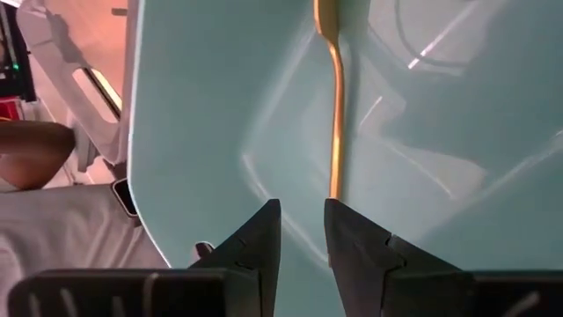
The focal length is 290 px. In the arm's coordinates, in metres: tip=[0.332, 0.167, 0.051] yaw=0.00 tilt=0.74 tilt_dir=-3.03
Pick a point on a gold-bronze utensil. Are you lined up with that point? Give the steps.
Gold-bronze utensil: pixel (334, 124)
Spot straight below the gripper: (374, 161)
Error right in the picture ~ -0.023 m
Error up in the picture ~ 0.016 m
Picture right, in the arm's axes = (cos(yaw), sin(yaw)) = (cos(0.00), sin(0.00)) = (1.000, 0.000)
Picture up, in the arm's axes = (-sin(yaw), cos(yaw)) = (0.000, 1.000)
Move = error right * picture right + error up * picture up = -0.023 * (1.000, 0.000) + 0.016 * (0.000, 1.000) = (-0.023, 0.016) m
Target = tip + move = (0.332, 0.167) + (-0.023, 0.016) = (0.309, 0.183) m
Distance to move = sqrt((-0.023)**2 + 0.016**2) = 0.028 m
Lined up (within 0.02 m)? 0.028 >= 0.02, so no
